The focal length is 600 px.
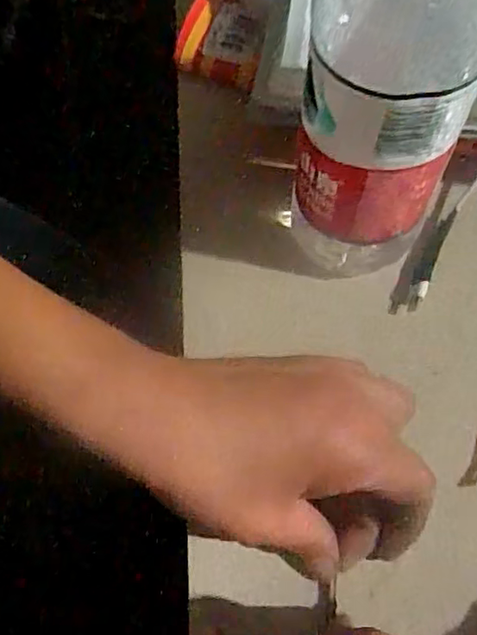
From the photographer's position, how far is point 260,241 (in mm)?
331

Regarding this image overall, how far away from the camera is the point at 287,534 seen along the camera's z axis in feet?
0.752

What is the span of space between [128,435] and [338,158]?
0.131 metres

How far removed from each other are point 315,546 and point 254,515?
0.045 meters

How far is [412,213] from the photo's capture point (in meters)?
0.269

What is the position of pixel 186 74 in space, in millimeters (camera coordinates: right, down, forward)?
(-31, -145, 372)

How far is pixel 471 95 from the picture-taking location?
0.215 metres

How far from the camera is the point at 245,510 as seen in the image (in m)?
0.213

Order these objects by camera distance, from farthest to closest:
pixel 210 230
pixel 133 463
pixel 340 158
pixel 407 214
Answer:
pixel 210 230, pixel 407 214, pixel 340 158, pixel 133 463

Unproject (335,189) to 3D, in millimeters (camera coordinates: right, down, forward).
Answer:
(40, -52, 254)

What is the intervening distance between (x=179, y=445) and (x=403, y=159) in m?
0.133

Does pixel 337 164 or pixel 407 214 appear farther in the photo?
pixel 407 214

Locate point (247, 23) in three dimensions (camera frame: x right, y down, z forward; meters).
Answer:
(0.004, -0.169, 0.364)

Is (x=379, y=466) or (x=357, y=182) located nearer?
(x=379, y=466)

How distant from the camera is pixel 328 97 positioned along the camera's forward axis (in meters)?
0.219

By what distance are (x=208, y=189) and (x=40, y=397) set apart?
0.606ft

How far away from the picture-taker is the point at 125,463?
8.09 inches

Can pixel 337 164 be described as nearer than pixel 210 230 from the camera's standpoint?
Yes

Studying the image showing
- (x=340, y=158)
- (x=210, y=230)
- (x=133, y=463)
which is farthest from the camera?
(x=210, y=230)

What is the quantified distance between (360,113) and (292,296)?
0.434ft

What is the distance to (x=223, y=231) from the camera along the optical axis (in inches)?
13.28

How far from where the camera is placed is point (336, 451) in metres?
0.209
